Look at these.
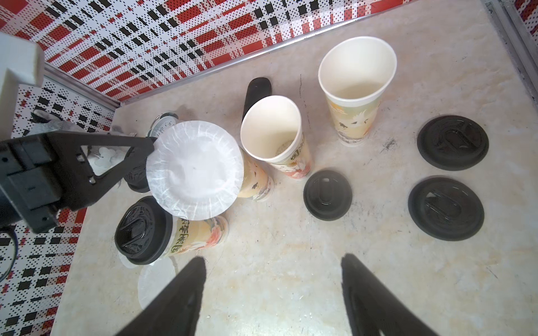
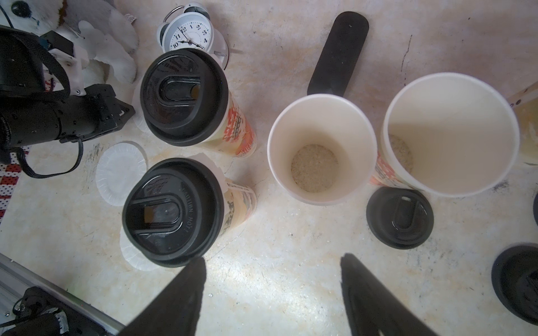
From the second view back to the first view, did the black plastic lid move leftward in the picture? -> no
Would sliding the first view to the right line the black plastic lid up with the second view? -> no
